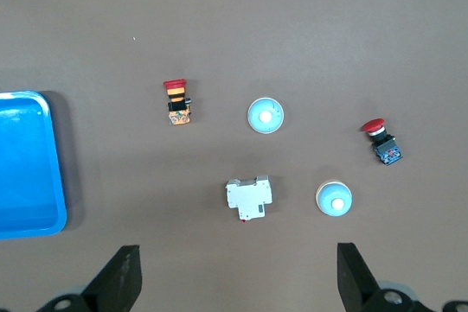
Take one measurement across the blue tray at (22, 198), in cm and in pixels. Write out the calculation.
Real size ≈ 26.3 cm
Edge pixels: (13, 93), (25, 235)
Size in the image = √((25 − 13)² + (235 − 93)²) = 143 px
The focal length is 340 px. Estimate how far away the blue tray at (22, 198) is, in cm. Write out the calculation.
Depth = focal length × real size ÷ size in the image = 340 × 26.3 ÷ 143 = 62.5 cm
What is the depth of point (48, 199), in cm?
62.7
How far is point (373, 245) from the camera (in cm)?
62.7
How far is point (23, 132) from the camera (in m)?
0.612
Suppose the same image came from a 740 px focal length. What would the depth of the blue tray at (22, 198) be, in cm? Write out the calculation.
Depth = focal length × real size ÷ size in the image = 740 × 26.3 ÷ 143 = 136.1 cm
